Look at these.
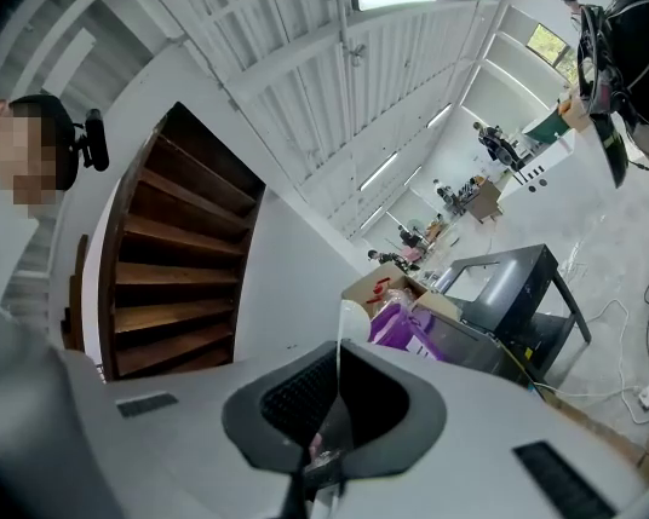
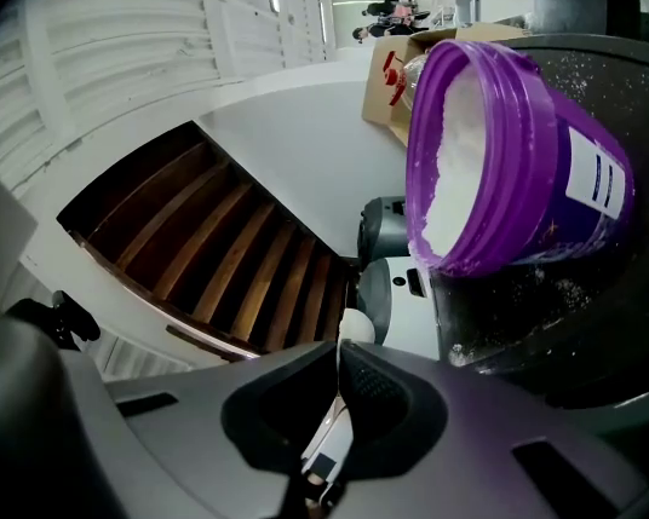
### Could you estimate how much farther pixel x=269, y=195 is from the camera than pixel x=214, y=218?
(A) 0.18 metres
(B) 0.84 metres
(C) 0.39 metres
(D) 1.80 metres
(C) 0.39 metres

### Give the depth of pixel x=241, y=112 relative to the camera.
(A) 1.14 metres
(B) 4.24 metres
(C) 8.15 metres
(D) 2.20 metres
(A) 1.14 metres

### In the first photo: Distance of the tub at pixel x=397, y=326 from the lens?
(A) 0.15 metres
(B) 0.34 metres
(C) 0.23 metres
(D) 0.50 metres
(B) 0.34 metres

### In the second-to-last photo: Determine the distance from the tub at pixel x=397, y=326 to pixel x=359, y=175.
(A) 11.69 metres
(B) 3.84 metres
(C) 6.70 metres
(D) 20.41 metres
(B) 3.84 metres

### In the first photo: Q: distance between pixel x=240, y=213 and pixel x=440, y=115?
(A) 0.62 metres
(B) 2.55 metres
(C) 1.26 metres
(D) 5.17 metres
(D) 5.17 metres

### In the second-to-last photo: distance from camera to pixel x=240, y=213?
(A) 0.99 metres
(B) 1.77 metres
(B) 1.77 metres

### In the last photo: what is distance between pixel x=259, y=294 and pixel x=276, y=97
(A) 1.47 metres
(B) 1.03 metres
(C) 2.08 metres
(A) 1.47 metres

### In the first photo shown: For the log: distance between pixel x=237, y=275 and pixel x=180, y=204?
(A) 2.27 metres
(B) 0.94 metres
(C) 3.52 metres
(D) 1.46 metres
(B) 0.94 metres

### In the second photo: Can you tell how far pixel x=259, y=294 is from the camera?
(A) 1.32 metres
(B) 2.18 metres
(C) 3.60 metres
(A) 1.32 metres

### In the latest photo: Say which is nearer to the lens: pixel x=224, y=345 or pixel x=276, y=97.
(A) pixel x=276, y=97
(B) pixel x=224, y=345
(A) pixel x=276, y=97

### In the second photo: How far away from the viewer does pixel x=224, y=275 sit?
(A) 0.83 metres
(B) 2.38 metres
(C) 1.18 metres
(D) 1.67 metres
(C) 1.18 metres

